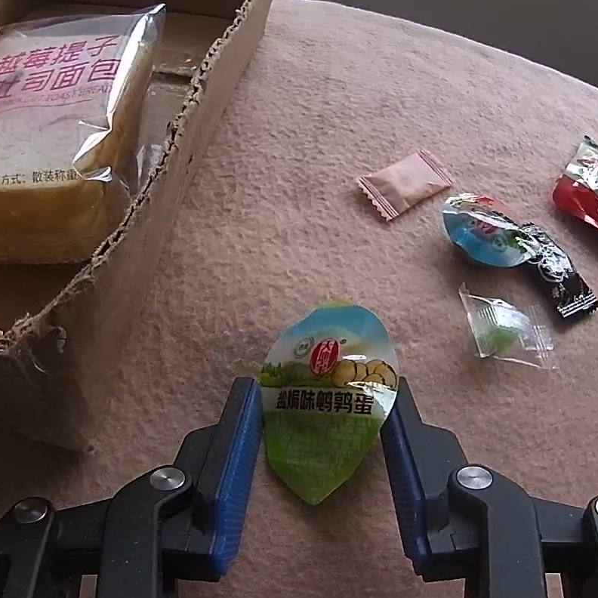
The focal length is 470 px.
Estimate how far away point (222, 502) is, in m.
0.074
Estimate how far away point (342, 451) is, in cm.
10.6
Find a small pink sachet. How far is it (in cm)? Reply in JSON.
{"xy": [398, 186], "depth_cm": 18.7}
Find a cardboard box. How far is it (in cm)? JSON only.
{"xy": [25, 343], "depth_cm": 6.2}
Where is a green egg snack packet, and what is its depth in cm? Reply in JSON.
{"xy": [327, 377], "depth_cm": 11.2}
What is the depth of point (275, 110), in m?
0.206
